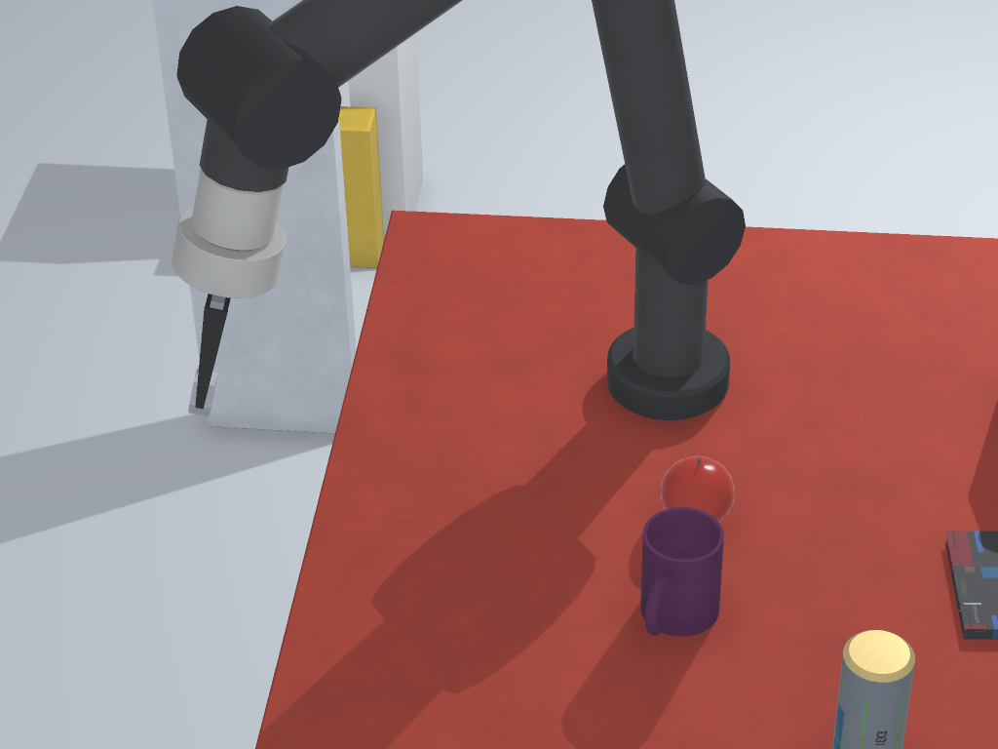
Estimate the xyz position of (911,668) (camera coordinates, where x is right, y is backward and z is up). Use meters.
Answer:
(0.304, -1.649, -0.217)

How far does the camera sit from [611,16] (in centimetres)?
180.9

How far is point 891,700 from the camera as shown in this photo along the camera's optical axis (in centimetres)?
165.4

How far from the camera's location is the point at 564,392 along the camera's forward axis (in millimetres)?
2113

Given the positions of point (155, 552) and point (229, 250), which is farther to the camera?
point (155, 552)

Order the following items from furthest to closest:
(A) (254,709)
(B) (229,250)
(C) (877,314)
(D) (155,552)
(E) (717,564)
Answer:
(D) (155,552), (A) (254,709), (C) (877,314), (E) (717,564), (B) (229,250)

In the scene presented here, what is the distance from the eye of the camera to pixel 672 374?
6.793ft

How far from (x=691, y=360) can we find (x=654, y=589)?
0.328 m

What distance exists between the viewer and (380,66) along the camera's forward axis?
317.9 centimetres

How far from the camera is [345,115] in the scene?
3201 mm

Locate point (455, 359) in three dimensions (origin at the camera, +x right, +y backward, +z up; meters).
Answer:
(-0.042, -2.155, 0.015)

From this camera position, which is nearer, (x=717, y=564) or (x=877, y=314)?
(x=717, y=564)

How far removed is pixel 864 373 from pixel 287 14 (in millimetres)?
742

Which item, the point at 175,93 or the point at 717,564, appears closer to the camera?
the point at 717,564

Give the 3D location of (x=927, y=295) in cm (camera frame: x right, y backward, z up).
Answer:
(42.5, -222.1, 7.8)

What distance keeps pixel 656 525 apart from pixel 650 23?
0.411 meters

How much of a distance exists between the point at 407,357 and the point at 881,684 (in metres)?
0.681

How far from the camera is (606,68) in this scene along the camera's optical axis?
1869 mm

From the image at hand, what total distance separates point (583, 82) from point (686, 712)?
2.079 m

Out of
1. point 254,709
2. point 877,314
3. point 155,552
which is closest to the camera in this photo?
point 877,314

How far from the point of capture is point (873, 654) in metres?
1.656

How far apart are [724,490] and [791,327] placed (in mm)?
307

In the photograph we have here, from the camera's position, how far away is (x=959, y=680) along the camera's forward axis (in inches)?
71.51
